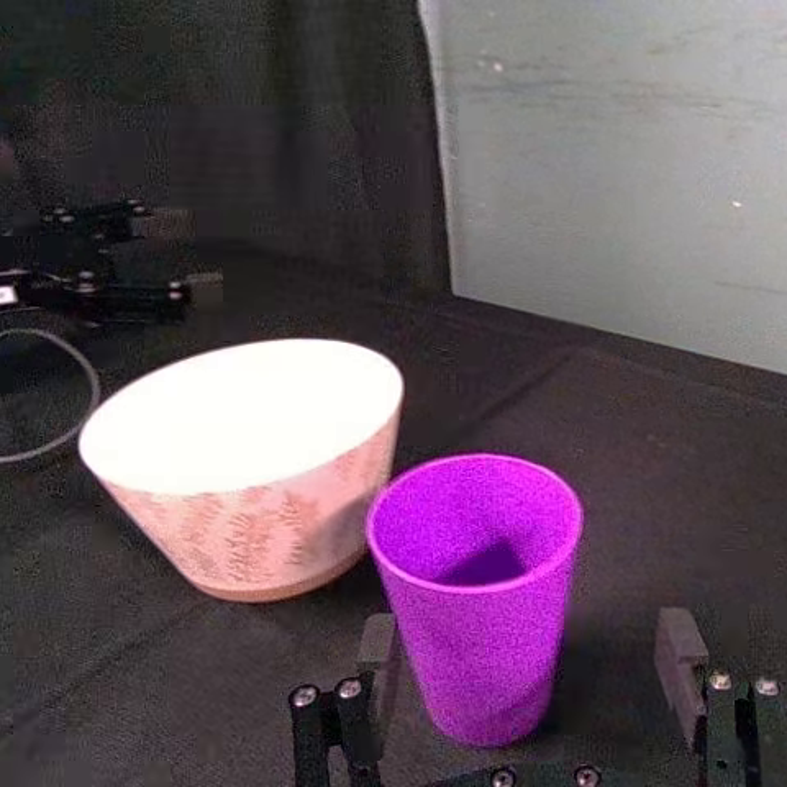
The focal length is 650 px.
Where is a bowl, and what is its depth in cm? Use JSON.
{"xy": [254, 515], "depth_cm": 23.5}
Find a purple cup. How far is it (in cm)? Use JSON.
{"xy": [471, 591], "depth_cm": 16.8}
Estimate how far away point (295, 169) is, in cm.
86.9
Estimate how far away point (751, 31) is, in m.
0.628
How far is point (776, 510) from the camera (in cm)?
32.4
